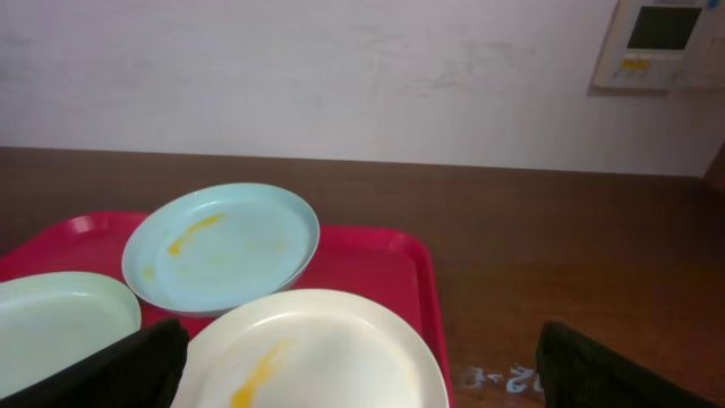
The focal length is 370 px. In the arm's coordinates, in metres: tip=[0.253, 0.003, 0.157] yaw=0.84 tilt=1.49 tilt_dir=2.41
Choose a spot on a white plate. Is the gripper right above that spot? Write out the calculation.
White plate: at (310, 349)
Where the gripper would land: below the picture
Error right in the picture: about -0.034 m
Error up in the picture: about 0.125 m
Picture right, in the arm's axes = (cos(yaw), sin(yaw)) = (cos(0.84), sin(0.84)) = (0.667, 0.745)
Picture up, in the arm's axes = (-sin(yaw), cos(yaw)) = (-0.745, 0.667)
Move = error right * picture right + error up * picture up = -0.034 * (0.667, 0.745) + 0.125 * (-0.745, 0.667) = (-0.116, 0.058) m
New position = tip + move = (0.253, 0.003) + (-0.116, 0.058) = (0.137, 0.061) m
Length of the move = sqrt((-0.116)^2 + 0.058^2) = 0.130 m
Lined up (within 0.02 m)? 0.130 >= 0.02, so no
